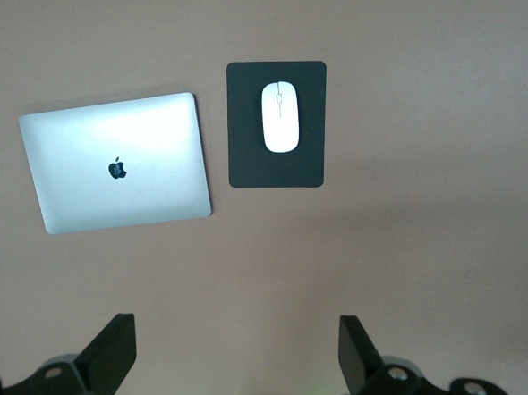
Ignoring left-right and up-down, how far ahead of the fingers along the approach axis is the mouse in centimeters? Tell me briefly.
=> The mouse is 41.7cm ahead.
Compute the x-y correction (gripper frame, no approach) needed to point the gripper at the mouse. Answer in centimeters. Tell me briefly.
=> Shift 4.5cm to the right and 15.7cm up.
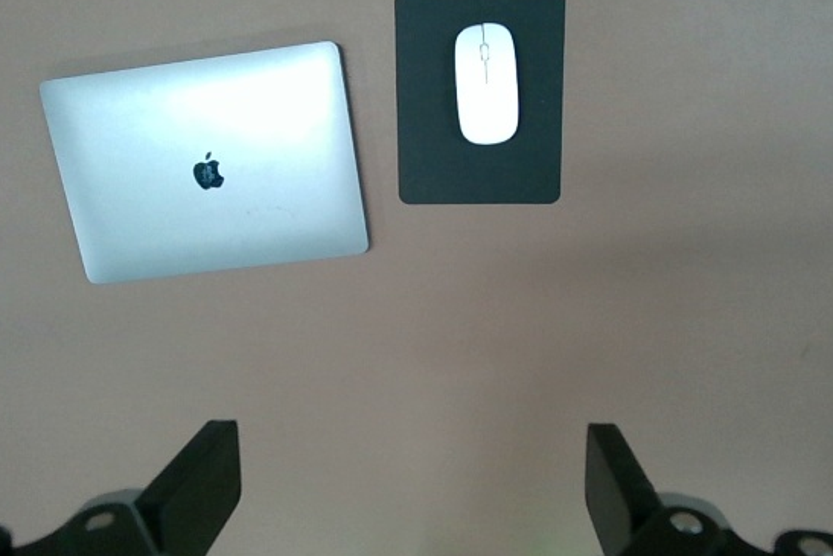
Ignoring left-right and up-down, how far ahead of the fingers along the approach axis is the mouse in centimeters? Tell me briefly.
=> The mouse is 41.3cm ahead.
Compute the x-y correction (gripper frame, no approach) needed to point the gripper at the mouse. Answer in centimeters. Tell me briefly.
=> Shift 4.5cm to the right and 16.7cm up.
